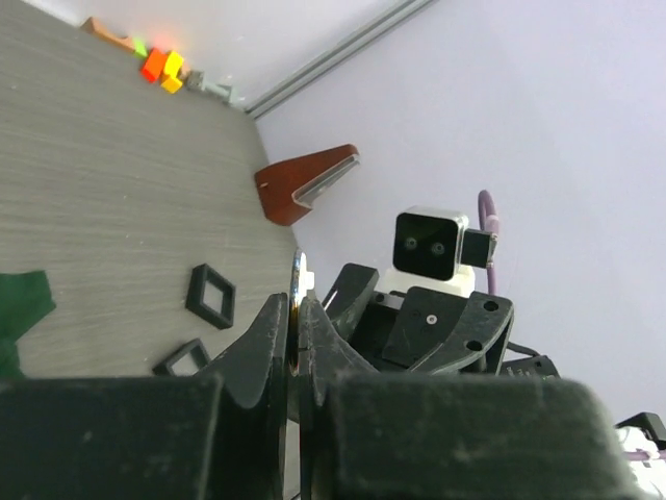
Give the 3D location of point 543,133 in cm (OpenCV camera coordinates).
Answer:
(35.0, -19.4, 77.7)

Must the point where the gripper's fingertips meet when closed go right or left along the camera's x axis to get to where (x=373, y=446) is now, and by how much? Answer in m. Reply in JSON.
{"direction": "right", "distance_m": 0.018}

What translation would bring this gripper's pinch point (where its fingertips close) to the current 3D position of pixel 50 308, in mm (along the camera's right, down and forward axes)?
(-254, 37, 258)

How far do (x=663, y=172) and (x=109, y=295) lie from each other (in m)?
0.791

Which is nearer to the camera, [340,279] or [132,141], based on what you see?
[340,279]

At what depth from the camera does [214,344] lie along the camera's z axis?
59.2 centimetres

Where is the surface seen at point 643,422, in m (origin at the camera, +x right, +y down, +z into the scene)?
(0.293, 0.163, 0.446)

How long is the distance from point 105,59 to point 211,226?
28.5cm

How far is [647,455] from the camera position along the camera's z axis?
414 millimetres

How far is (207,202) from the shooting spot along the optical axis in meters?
0.710

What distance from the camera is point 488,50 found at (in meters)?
0.820

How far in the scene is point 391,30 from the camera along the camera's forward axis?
2.941ft

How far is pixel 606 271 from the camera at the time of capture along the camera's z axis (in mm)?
732

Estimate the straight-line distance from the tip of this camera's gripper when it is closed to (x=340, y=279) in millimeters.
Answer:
131

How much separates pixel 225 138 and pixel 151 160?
241mm

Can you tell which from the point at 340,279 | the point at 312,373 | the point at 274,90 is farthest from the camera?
the point at 274,90

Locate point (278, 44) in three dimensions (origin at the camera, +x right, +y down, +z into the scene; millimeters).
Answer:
(-104, -388, 842)

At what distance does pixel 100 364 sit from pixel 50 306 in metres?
0.075

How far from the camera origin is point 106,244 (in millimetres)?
500

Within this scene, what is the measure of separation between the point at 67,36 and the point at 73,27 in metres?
0.028

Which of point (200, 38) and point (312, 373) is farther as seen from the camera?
point (200, 38)

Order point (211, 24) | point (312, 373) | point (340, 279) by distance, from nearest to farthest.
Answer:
point (312, 373)
point (340, 279)
point (211, 24)

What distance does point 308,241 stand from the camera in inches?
37.15

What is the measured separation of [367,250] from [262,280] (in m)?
0.238

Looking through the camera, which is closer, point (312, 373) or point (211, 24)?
point (312, 373)

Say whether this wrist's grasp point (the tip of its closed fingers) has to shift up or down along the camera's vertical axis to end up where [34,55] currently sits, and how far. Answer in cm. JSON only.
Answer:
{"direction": "up", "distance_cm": 25.4}

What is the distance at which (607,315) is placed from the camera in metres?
0.729
